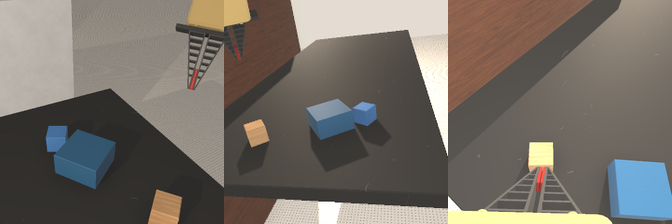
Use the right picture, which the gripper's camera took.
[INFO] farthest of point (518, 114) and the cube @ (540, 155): point (518, 114)
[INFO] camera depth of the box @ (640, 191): 30.1 cm
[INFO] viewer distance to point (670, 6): 65.9 cm
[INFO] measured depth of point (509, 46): 64.6 cm
